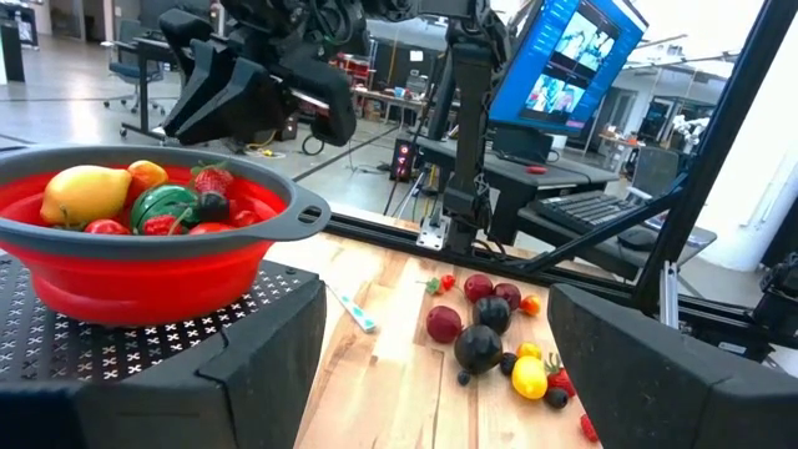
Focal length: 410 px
If I want to set a napkin beside the berry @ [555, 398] on the side away from the yellow fruit @ [87, 188], which side of the berry is that in the image, left or right?
Right.
Suppose the berry and the yellow fruit @ [87, 188] swapped positions. From the camera's view, which side of the yellow fruit @ [87, 188] would the berry sit on, left or right?
Left.
Which of the yellow fruit @ [87, 188] or the berry leaves more empty space between itself and the bottom of the image?
The yellow fruit.
Compared with the spot now at the image centre, does the red bowl @ [112, 280] slip out of the picture earlier or later when the camera turns right?
Earlier.
